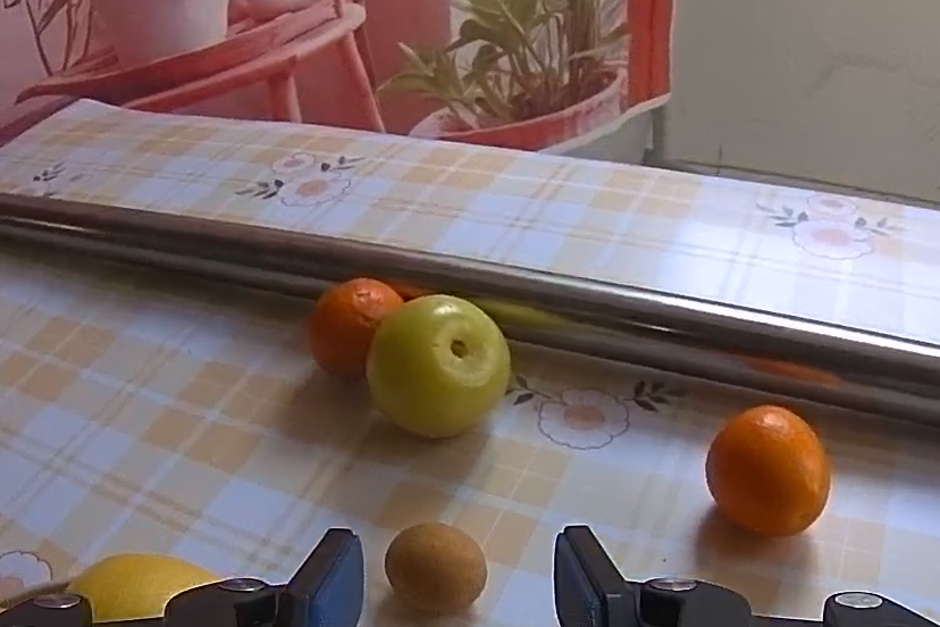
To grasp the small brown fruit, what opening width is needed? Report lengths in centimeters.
roughly 3 centimeters

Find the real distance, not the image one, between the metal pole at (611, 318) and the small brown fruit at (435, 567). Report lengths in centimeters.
roughly 12 centimeters

